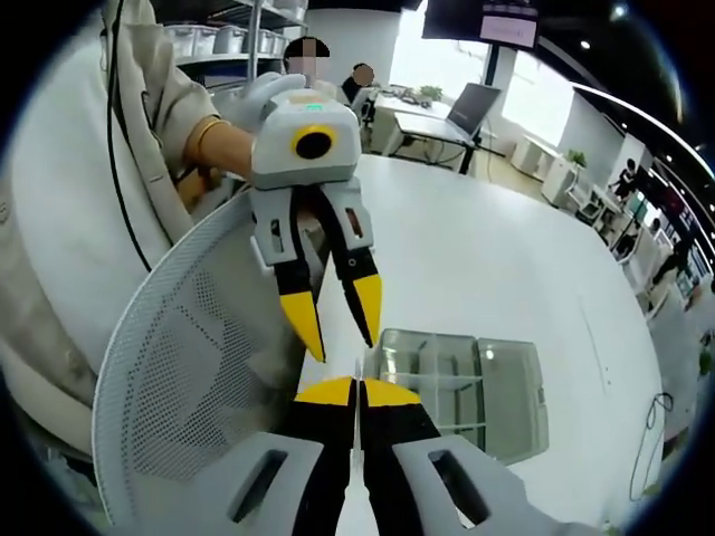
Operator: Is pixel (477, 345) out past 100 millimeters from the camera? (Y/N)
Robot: Y
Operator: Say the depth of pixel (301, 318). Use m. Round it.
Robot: 0.15
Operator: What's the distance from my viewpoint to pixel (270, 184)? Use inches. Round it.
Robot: 6
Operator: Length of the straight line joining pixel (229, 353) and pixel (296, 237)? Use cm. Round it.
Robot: 15
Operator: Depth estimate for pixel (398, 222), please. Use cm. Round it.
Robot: 47
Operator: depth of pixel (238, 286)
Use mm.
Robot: 229
